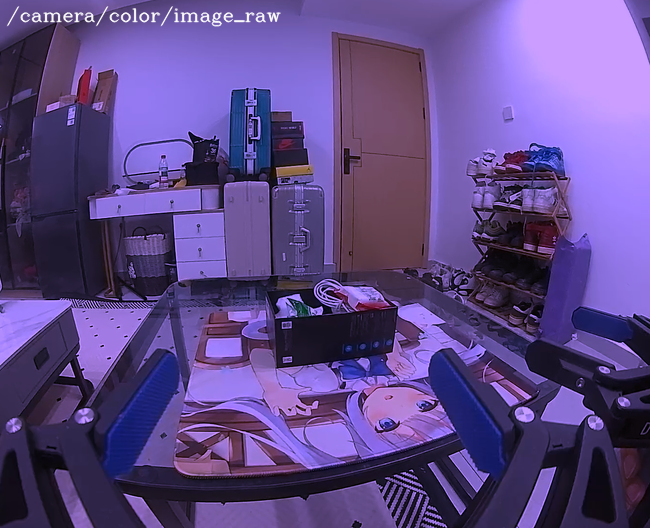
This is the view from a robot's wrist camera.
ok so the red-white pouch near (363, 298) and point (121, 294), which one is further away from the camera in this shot Point (121, 294) is the farther one.
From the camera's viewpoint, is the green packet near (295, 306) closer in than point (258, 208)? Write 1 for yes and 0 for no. 1
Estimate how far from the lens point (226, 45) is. Its depth is about 1.923 m.
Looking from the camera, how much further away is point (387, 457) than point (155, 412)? That's about 0.152 m.
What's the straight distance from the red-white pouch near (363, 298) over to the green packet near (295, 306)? My estimate is 0.101 m.
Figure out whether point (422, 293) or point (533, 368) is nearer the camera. Pretty sure it's point (533, 368).
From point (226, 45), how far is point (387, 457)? roughly 2.773 m
